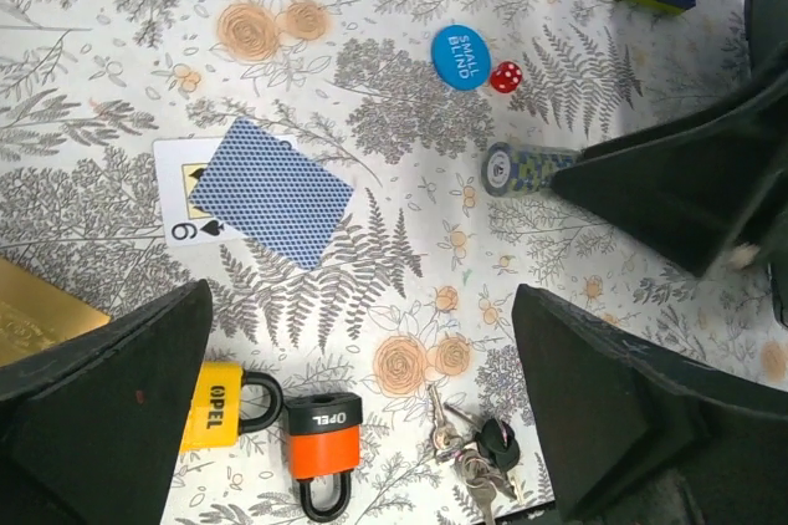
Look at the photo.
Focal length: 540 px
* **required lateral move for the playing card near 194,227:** left
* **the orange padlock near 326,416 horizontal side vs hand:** left
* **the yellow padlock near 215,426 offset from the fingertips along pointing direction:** 2 cm
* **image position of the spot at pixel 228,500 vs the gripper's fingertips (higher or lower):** lower
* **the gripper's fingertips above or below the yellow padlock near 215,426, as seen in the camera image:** above
